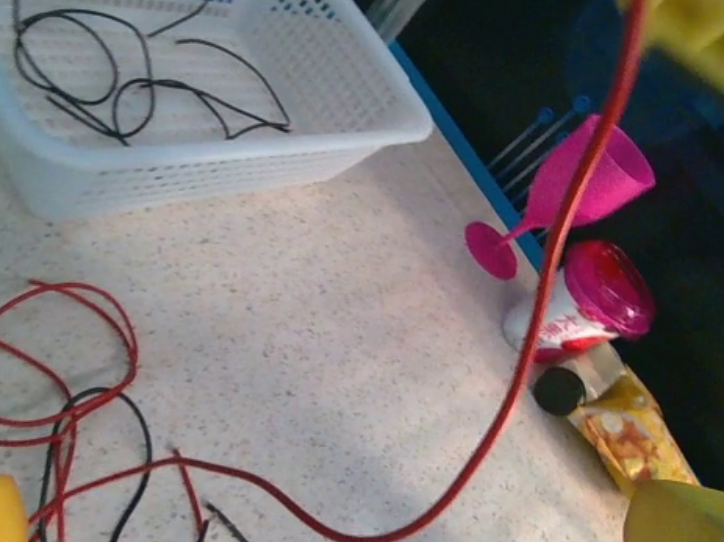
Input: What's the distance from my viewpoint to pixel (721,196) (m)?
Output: It's roughly 0.624 m from the lens.
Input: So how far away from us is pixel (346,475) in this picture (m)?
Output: I'd say 0.402 m.
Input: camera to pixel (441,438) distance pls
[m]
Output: Depth: 0.472 m.
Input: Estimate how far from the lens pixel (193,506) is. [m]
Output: Roughly 0.331 m.
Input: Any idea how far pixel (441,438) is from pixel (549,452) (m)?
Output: They're about 0.125 m apart.
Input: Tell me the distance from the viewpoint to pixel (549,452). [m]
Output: It's roughly 0.538 m from the lens.
